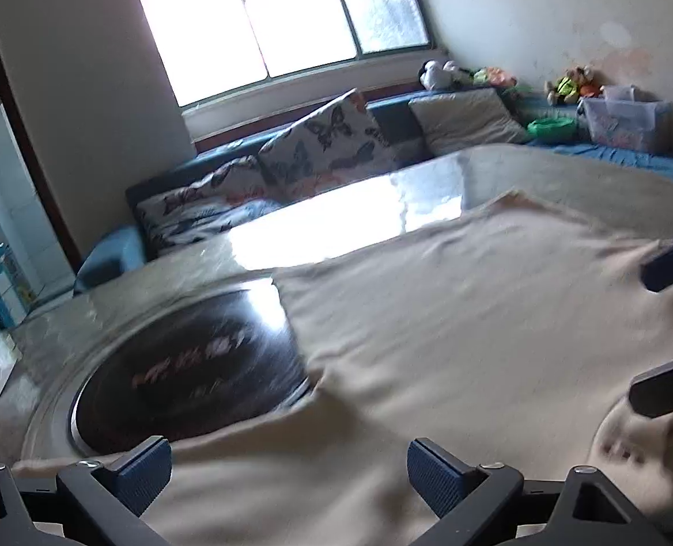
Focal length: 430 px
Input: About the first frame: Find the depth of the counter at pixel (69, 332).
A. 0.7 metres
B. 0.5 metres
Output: B
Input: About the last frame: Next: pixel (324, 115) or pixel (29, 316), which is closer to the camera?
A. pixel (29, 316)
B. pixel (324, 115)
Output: B
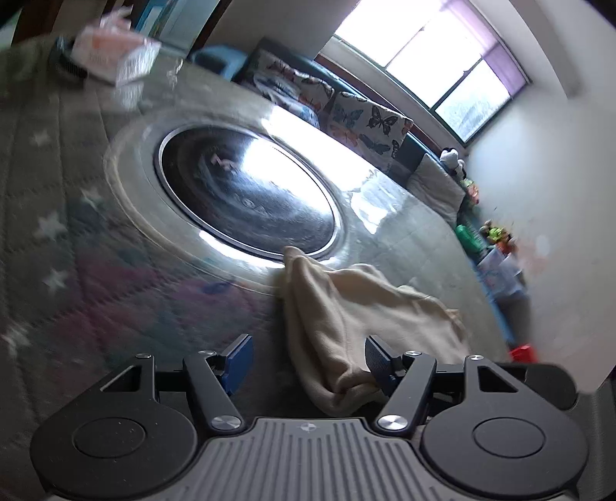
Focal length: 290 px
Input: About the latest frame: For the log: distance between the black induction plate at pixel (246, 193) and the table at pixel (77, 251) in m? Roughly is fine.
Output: 0.2 metres
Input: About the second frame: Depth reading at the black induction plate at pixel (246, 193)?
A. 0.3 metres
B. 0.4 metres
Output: A
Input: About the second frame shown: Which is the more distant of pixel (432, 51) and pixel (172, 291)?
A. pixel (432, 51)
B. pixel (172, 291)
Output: A
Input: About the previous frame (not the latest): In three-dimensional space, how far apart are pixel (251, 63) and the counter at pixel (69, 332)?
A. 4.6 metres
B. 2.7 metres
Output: B
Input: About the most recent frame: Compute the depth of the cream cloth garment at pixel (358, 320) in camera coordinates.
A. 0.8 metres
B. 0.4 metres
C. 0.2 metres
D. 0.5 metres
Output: C
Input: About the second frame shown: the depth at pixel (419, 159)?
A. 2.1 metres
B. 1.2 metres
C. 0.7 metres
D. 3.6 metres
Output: A
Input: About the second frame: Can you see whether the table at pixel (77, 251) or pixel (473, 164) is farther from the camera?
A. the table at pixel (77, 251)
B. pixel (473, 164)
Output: B
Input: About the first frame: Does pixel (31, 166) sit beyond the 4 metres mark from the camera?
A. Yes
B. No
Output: B
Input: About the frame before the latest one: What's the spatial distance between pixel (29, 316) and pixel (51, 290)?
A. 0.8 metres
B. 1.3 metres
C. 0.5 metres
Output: C
